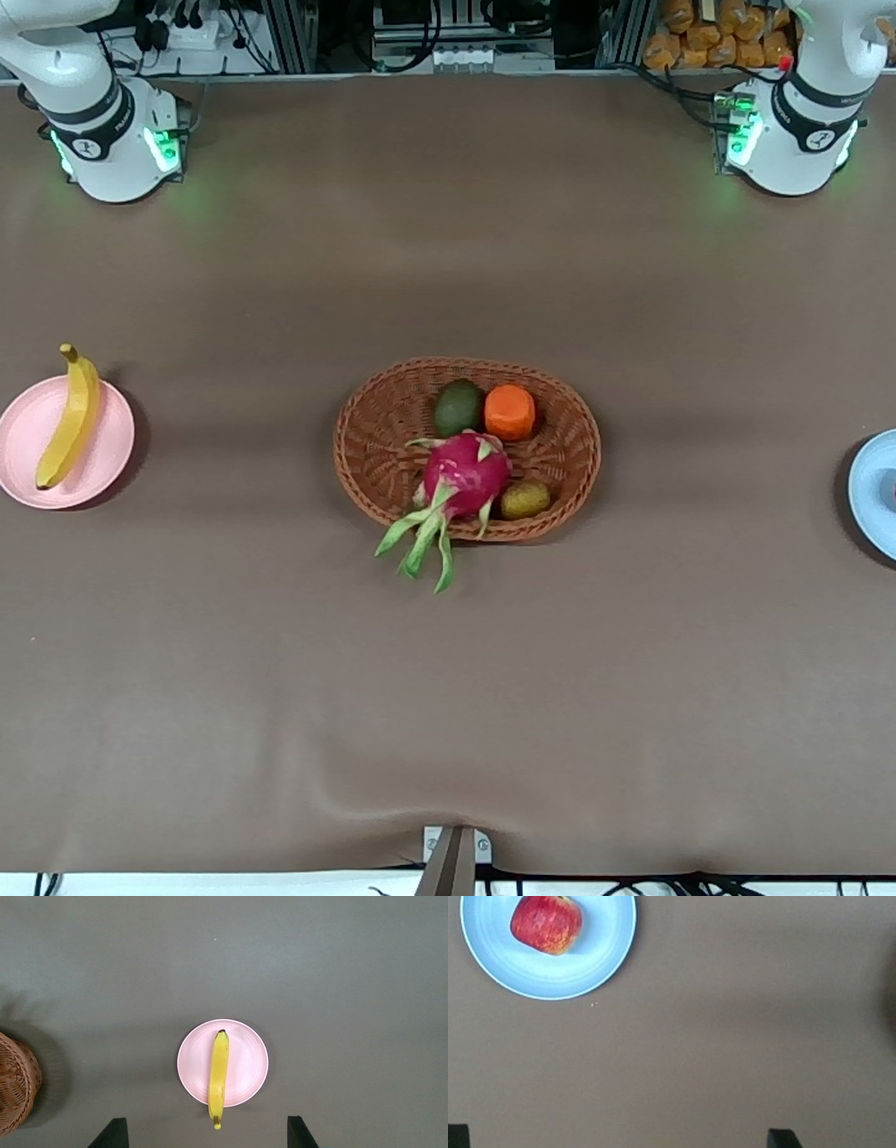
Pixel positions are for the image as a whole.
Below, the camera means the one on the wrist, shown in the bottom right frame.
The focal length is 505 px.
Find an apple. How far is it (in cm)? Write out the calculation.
Pixel: (546, 922)
Edge pixels: (517, 905), (576, 935)
Size in pixels = √((576 − 517)² + (935 − 905)²) = 66 px
Actual size ≈ 6.8 cm
Distance from the camera = focal length × actual size ÷ size in pixels = 505 × 6.8 ÷ 66 = 52.0 cm
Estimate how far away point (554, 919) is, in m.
0.523
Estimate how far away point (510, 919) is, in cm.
53.5
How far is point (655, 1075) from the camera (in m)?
0.630
